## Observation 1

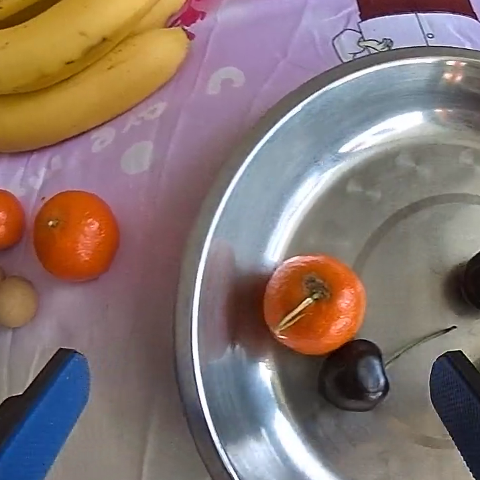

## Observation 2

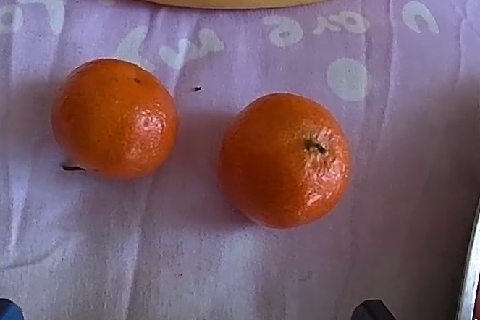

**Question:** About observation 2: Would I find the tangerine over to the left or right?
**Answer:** left

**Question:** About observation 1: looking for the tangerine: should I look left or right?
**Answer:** right

